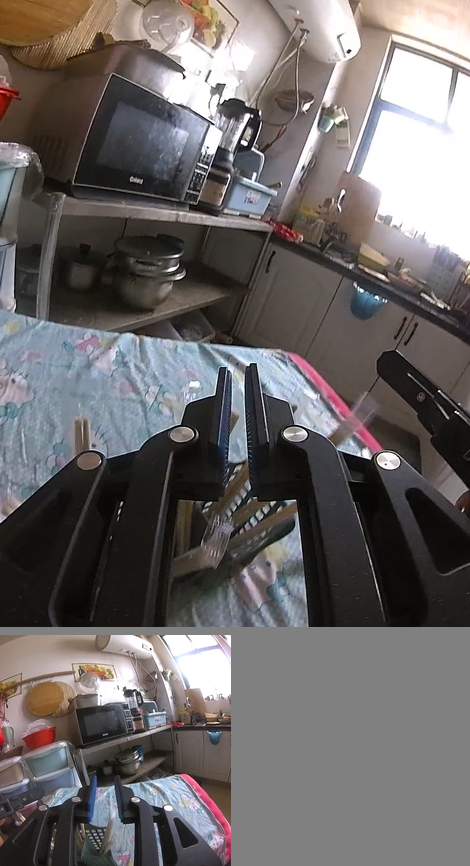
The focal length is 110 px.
Nearer to camera: the spot at pixel <75, 686>, or the microwave at <102, 724>?
The microwave at <102, 724>
Find which of the spot at pixel <167, 764> and the spot at pixel <66, 690> lies farther from the camera.
The spot at pixel <167, 764>
Quick one: depth of the spot at pixel <91, 789> in centimeters?
9.5 cm
